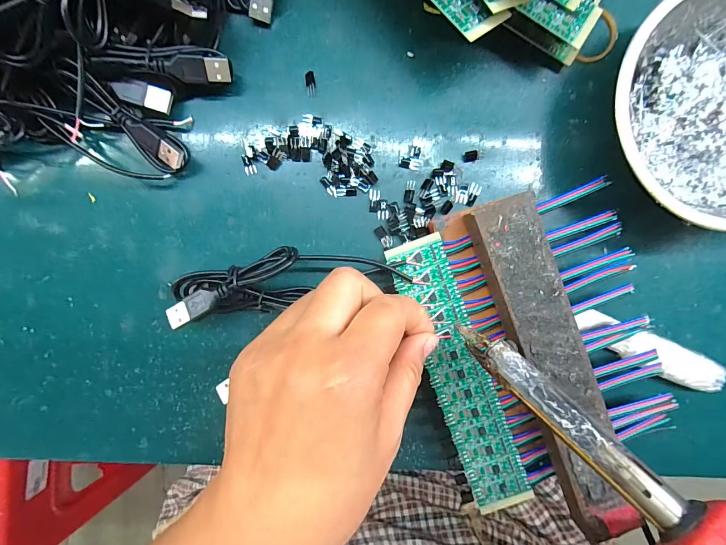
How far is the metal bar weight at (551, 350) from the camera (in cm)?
19.7
